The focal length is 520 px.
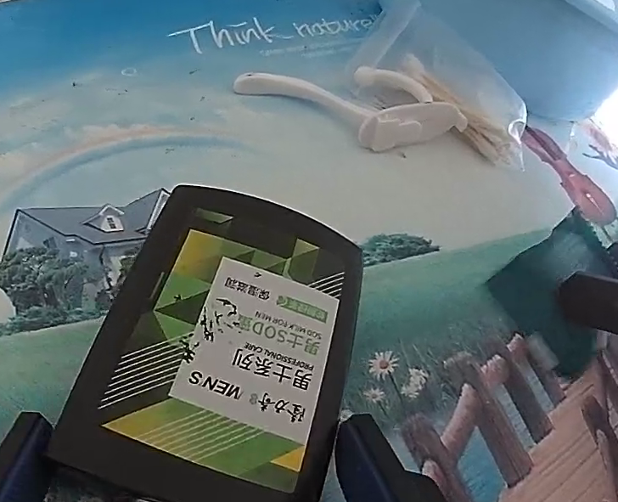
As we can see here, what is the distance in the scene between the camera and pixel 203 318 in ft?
0.388

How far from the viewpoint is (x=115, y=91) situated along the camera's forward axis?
202 mm

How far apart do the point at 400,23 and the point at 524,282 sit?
0.146 m

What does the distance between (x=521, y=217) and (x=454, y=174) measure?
0.037 metres

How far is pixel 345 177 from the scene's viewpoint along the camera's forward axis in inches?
8.08

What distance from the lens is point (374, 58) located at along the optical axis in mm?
246

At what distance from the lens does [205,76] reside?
225 millimetres

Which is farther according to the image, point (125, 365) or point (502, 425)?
point (502, 425)

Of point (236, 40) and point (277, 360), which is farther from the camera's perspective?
point (236, 40)

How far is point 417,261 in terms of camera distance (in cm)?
18.8

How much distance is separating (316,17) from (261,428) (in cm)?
26.5

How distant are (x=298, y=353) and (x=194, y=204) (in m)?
0.050

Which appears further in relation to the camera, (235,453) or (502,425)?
(502,425)

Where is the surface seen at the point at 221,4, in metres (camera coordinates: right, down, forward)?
(-0.045, -0.145, 0.279)

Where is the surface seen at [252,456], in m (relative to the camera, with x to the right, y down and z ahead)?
(-0.010, 0.042, 0.100)

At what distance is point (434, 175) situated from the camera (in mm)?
226

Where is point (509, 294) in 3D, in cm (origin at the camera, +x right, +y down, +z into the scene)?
(8.0, 1.5, 19.4)

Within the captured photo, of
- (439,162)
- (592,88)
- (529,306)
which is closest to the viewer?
(529,306)

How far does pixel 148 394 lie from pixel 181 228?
47mm

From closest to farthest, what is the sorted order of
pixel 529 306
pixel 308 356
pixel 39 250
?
pixel 308 356
pixel 39 250
pixel 529 306

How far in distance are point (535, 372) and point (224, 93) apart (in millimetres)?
169

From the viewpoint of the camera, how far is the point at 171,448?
0.317 ft

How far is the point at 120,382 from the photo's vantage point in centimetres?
10.3
